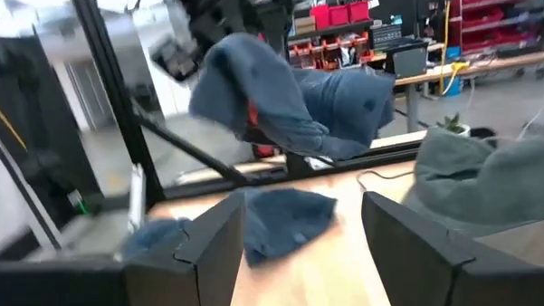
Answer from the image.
> Camera-wise, the spot at pixel (539, 4) or the spot at pixel (416, 137), which is closer?
The spot at pixel (416, 137).
> The spot at pixel (510, 33) or the spot at pixel (541, 237): which one is farther away from the camera?
The spot at pixel (510, 33).
> What is the distance between the camera and the spot at pixel (19, 93)? Round it.
68 cm.
